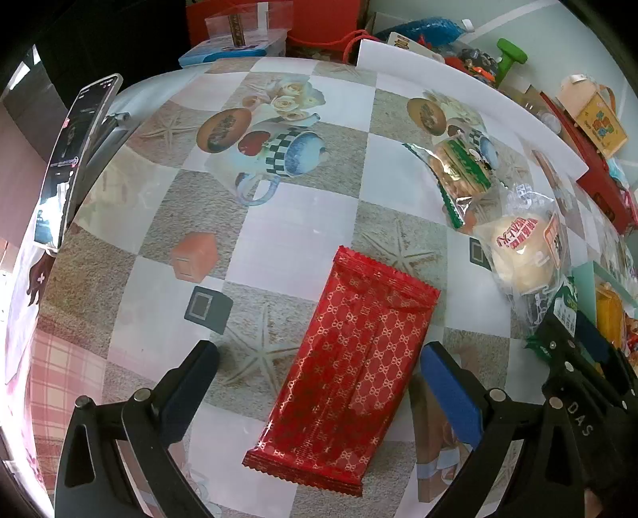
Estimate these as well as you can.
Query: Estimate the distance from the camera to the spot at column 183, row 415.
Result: About 0.068 m
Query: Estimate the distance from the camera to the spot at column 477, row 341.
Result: About 0.120 m
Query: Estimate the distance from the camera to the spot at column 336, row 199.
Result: About 0.138 m
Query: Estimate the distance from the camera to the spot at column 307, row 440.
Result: About 0.090 m
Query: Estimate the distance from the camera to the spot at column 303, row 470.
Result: About 0.085 m
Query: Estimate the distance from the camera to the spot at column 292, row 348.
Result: About 0.113 m
